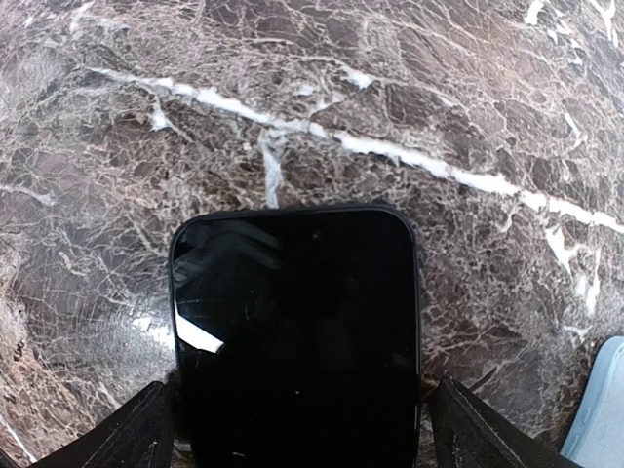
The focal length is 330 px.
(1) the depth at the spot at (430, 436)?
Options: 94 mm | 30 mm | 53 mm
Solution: 94 mm
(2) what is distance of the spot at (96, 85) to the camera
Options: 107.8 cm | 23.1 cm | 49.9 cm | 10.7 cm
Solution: 10.7 cm
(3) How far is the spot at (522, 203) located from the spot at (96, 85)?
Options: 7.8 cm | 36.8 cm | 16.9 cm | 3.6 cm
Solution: 16.9 cm
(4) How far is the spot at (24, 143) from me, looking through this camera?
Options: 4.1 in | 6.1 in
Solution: 4.1 in
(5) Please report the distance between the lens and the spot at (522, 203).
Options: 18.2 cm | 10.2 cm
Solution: 10.2 cm
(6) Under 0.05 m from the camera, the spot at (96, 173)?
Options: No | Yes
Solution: No
